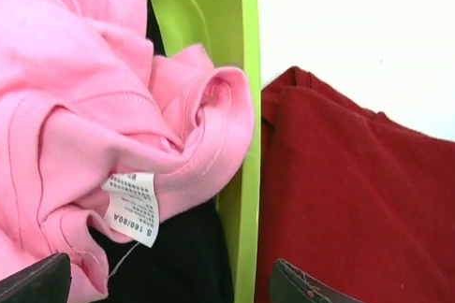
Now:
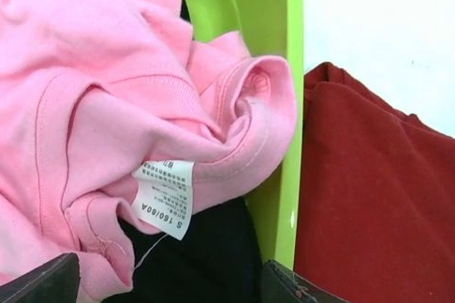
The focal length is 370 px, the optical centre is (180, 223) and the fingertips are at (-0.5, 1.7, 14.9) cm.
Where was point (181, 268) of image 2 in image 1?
[154, 274]
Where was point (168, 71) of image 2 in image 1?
[127, 88]
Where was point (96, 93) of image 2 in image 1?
[61, 113]
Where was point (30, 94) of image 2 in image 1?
[2, 117]
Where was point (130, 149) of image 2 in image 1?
[96, 163]
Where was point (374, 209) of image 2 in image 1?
[342, 206]
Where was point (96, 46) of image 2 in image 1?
[60, 68]
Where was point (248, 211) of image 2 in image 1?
[218, 216]
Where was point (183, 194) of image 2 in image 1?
[149, 204]
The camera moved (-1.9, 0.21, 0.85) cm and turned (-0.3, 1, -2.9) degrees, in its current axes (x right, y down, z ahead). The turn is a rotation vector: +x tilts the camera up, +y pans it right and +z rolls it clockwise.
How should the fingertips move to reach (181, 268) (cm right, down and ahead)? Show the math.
Same point in image 1: (154, 274)
Lens distortion: small
Without the rotation = (154, 274) rotated by (0.3, -1, 2.9) degrees = (145, 271)
Shift in x = 145 − 181 = -36 px
Pixels from centre = 145 − 180 = -35 px
Depth = (focal length × move right − pixels from centre × move ahead) / shift = (370 × (-1.9) − (-35) × 0.85) / (-36) = (-703 − (-29.75)) / (-36) = -673.25 / (-36) = 18.7 cm
Right of the camera = (x − centre x) × depth / focal length = (181 − 180) × 18.7 / 370 = 0.1 cm
Down from the camera = (y − centre y) × depth / focal length = (268 − 223) × 18.7 / 370 = 2.3 cm
Offset = (right, down, depth) − fingertips = (0.1, 2.3, 18.7) − (-0.5, 1.7, 14.9) = (0.6, 0.6, 3.8) cm
Is that point where the fingertips would close? no
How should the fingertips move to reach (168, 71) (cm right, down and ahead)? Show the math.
Same point in image 1: (127, 88)
Lens distortion: small
Without the rotation = (127, 88) rotated by (0.3, -1, 2.9) degrees = (127, 83)
Shift in x = 127 − 168 = -41 px
Pixels from centre = 127 − 180 = -53 px
Depth = (focal length × move right − pixels from centre × move ahead) / shift = (370 × (-1.9) − (-53) × 0.85) / (-41) = (-703 − (-45.05)) / (-41) = -657.95 / (-41) = 16.0 cm
Right of the camera = (x − centre x) × depth / focal length = (168 − 180) × 16.0 / 370 = -0.5 cm
Down from the camera = (y − centre y) × depth / focal length = (71 − 223) × 16.0 / 370 = -6.6 cm
Offset = (right, down, depth) − fingertips = (-0.5, -6.6, 16.0) − (-0.5, 1.7, 14.9) = (0.0, -8.3, 1.1) cm
Is that point where the fingertips would close? no
